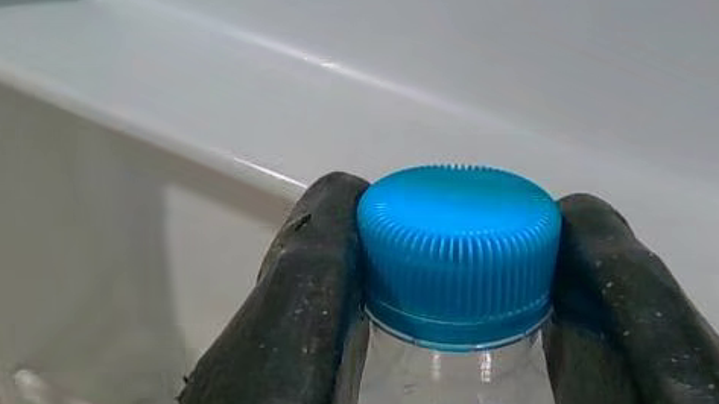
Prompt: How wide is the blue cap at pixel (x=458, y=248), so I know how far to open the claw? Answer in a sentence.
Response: Width-wise, the blue cap at pixel (x=458, y=248) comes in at 2.6 cm.

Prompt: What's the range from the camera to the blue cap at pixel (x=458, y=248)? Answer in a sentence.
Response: The camera sees the blue cap at pixel (x=458, y=248) at a depth of 7.6 cm.

